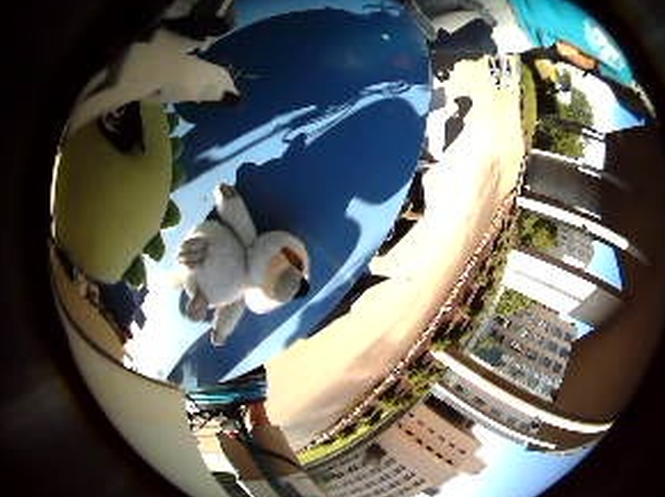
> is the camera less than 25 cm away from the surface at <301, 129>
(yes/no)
Yes.
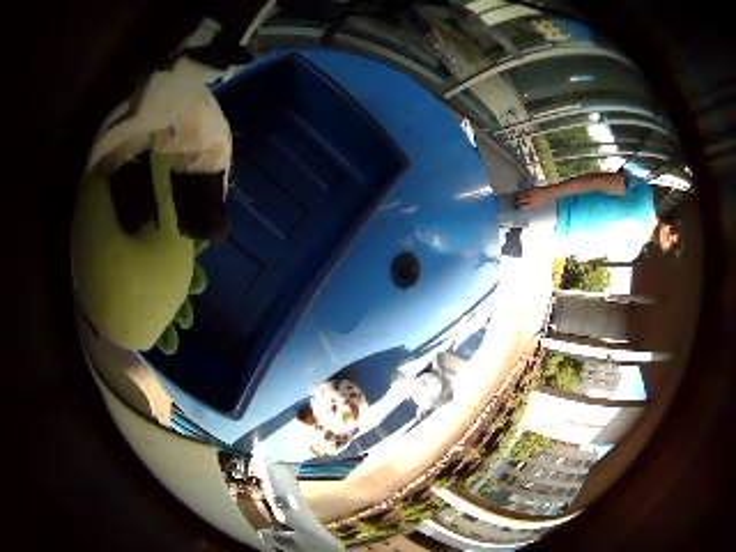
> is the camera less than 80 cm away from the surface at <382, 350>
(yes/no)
Yes.
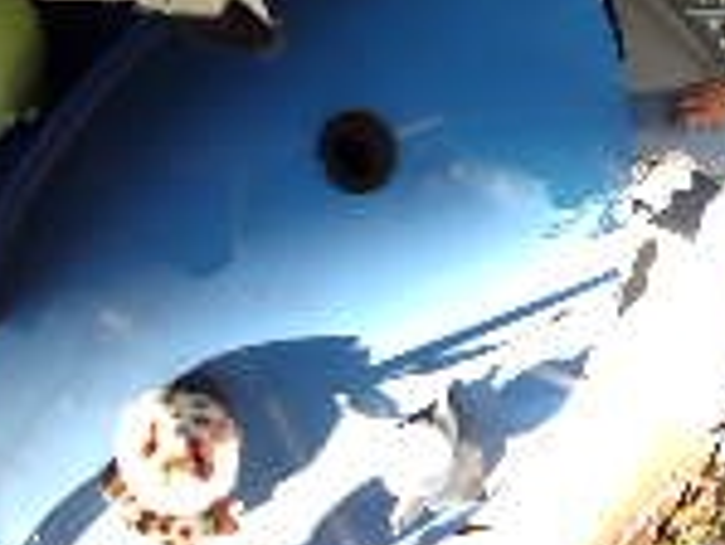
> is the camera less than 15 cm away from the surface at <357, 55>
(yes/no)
No.
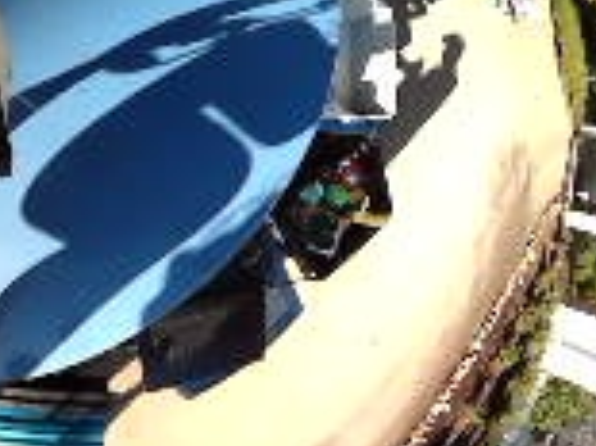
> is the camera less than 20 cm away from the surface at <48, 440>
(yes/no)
No.
